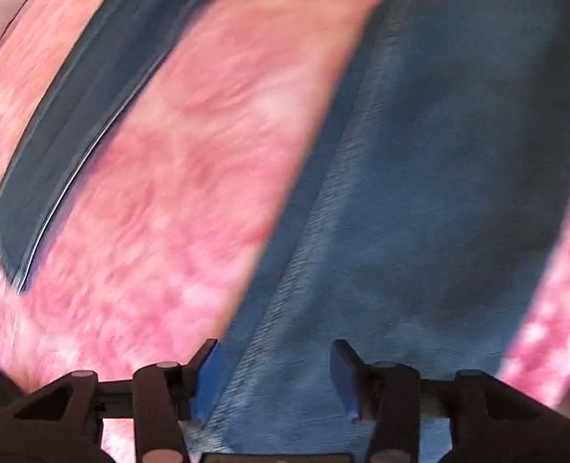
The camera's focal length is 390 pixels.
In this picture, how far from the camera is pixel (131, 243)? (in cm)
26.0
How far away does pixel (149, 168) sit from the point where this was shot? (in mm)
277
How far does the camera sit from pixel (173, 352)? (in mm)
223
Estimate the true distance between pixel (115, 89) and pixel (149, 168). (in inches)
4.2
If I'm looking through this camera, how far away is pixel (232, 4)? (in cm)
30.5
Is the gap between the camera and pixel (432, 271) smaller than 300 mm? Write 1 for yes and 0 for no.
1
